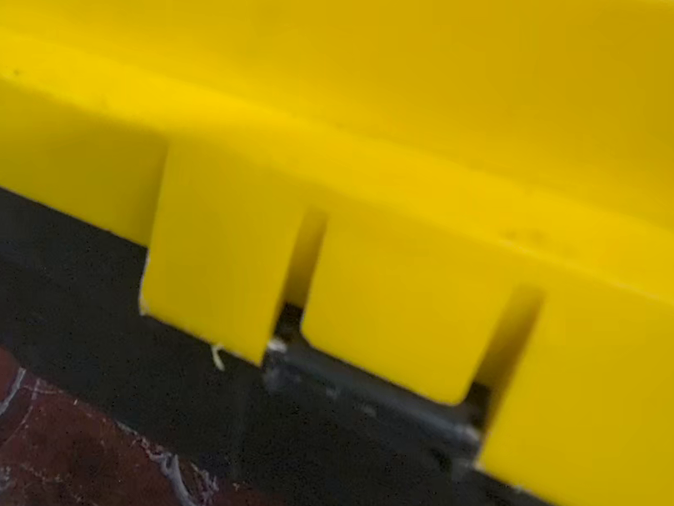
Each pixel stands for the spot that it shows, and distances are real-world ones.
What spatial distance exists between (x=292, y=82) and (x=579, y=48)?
32mm

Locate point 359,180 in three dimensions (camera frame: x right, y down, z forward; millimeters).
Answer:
(2, -9, 74)

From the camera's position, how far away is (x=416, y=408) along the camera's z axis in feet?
0.267

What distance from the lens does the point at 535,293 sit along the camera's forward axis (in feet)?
0.243

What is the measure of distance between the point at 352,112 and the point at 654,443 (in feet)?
0.163

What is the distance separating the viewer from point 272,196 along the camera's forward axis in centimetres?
7.6

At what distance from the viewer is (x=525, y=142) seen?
74mm

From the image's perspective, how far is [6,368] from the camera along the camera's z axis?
8.17 inches

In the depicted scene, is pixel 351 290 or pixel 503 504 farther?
pixel 503 504

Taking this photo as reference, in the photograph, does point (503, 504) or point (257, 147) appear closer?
point (257, 147)

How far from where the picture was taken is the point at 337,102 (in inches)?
3.00

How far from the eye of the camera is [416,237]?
7.4 cm

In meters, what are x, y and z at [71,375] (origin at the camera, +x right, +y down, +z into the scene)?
(-0.092, 0.040, 0.182)

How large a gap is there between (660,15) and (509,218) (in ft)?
0.078

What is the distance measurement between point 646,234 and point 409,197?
0.026 meters

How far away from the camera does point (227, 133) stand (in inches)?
2.98

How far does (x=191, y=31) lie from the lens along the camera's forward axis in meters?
0.075

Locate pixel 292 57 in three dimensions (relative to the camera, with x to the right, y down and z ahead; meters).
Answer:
(-0.006, -0.025, 0.074)

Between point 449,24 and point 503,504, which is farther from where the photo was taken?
point 503,504

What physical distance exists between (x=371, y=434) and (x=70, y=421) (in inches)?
6.29
